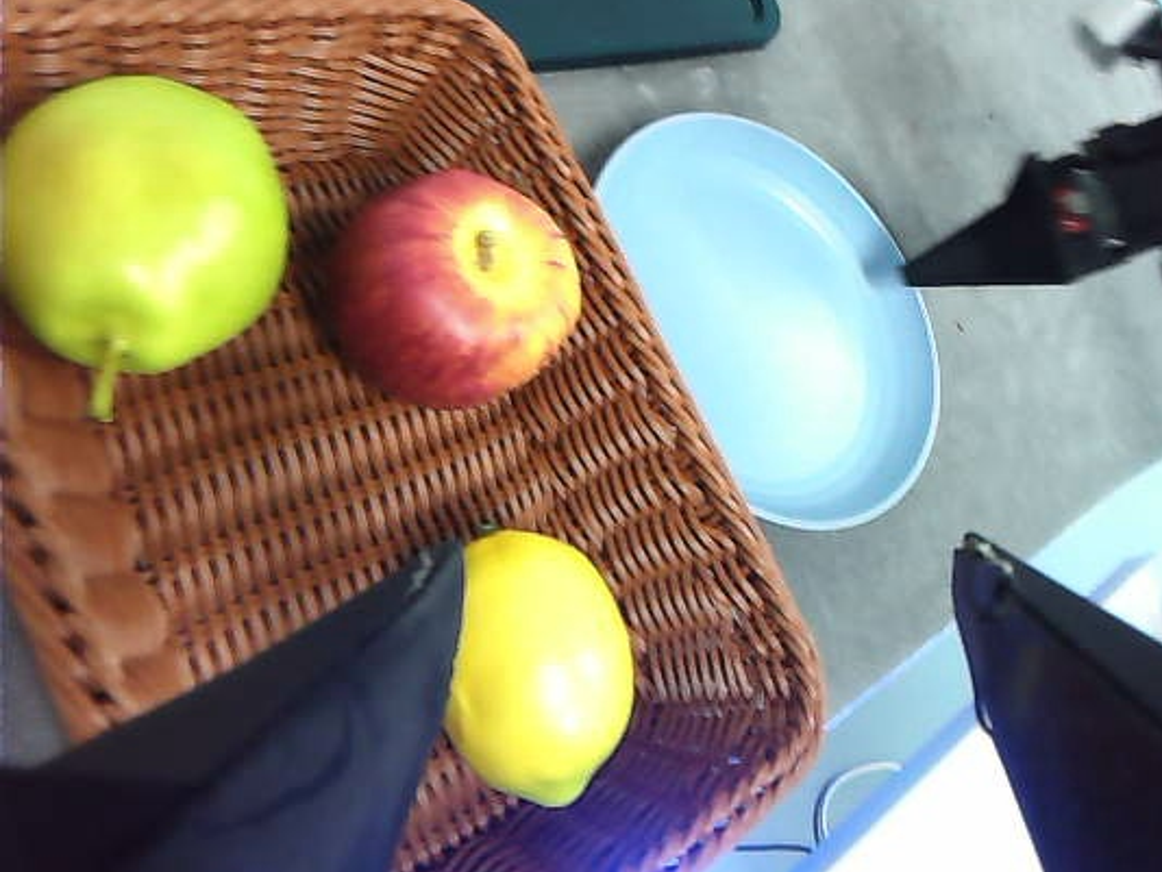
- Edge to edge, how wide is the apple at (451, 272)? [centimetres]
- 7.6 centimetres
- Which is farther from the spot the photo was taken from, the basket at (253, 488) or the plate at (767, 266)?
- The plate
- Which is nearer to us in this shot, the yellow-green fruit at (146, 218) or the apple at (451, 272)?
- The yellow-green fruit
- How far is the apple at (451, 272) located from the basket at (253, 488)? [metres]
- 0.090 metres
